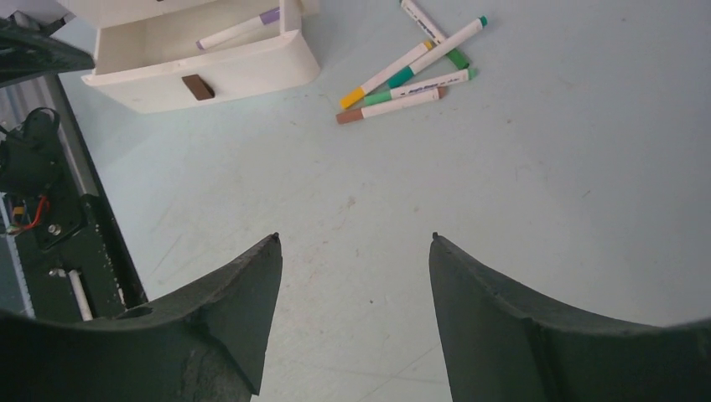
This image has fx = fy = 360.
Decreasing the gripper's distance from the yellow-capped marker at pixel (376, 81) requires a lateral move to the right.
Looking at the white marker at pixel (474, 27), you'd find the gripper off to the left in this shot.
